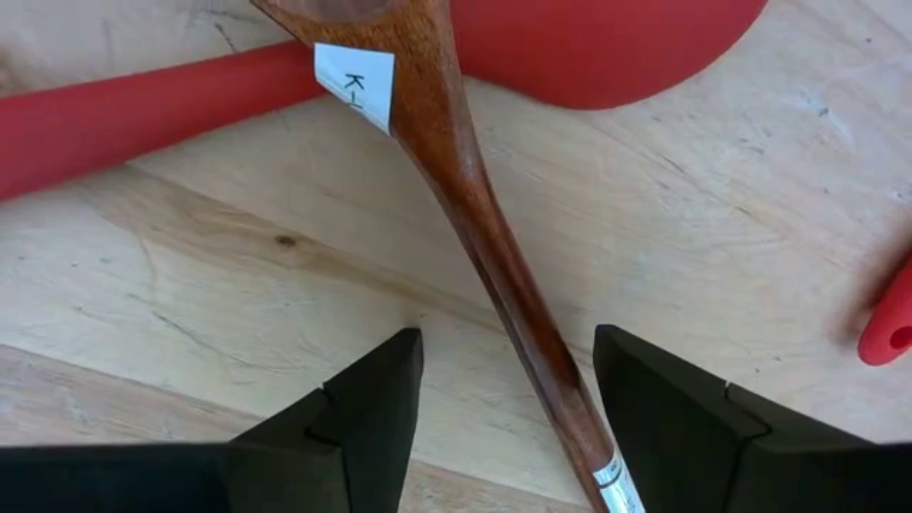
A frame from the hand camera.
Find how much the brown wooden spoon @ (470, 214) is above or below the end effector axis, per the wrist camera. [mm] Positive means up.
36

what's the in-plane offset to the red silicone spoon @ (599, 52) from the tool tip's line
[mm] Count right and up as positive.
14, 62

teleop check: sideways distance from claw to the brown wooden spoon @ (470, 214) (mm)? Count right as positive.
-8

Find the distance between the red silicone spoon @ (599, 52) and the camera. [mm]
80

